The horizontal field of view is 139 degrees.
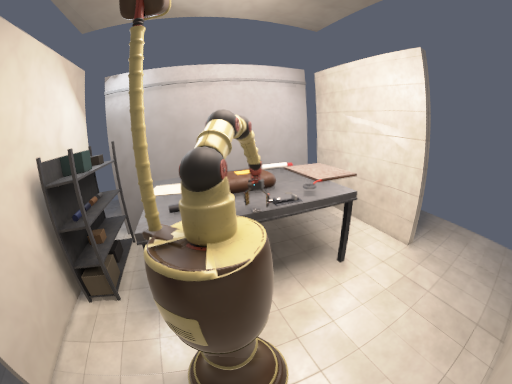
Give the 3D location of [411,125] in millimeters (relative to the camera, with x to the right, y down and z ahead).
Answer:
(1642, -702, 1734)

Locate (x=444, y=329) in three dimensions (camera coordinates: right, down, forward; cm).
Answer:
(137.7, 100.4, 85.9)

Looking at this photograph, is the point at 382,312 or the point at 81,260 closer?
the point at 382,312

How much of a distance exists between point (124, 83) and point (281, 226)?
2.81 metres

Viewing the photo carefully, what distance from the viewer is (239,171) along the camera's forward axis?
1.95m

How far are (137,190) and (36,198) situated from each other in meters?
1.50

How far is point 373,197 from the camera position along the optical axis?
8.035 feet

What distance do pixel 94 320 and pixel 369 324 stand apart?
2139mm

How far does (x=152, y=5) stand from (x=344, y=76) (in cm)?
277.7

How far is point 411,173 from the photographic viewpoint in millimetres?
1853

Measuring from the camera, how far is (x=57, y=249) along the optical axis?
48.46 inches

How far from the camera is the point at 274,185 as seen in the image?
77.21 inches

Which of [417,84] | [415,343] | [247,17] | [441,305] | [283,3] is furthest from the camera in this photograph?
[247,17]

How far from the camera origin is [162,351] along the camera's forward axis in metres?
1.02

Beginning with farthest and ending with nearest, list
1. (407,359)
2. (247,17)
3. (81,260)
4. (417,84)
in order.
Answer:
(247,17)
(417,84)
(81,260)
(407,359)

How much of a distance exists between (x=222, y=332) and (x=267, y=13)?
349.6 centimetres

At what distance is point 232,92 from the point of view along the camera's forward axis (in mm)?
2631

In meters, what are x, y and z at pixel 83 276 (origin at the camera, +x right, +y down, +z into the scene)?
(-1.468, 0.719, 1.274)

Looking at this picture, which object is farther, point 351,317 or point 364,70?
point 364,70

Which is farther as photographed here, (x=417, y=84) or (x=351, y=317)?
(x=417, y=84)

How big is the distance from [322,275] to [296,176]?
1.06 meters

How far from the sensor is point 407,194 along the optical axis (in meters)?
1.94

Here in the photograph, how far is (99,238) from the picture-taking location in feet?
5.21
